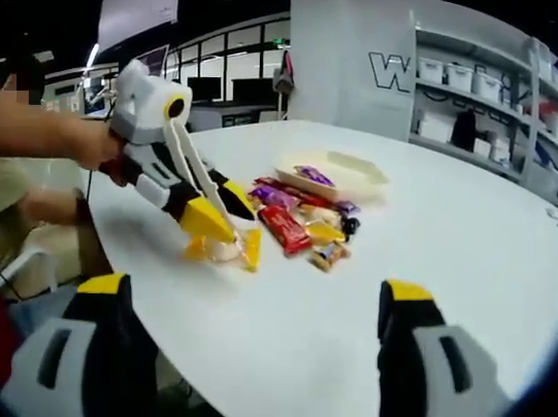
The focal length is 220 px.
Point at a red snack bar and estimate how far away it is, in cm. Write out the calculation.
Position in the image: (282, 226)
Edges: (274, 236), (295, 221)
Size in pixels = √((295 − 274)² + (236 − 221)²) = 26 px
Real size ≈ 3.0 cm
Depth = focal length × real size / size in pixels = 220 × 3.0 / 26 = 25.4 cm
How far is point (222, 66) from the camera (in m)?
3.875
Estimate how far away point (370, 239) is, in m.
0.230
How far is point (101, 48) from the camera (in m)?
0.695
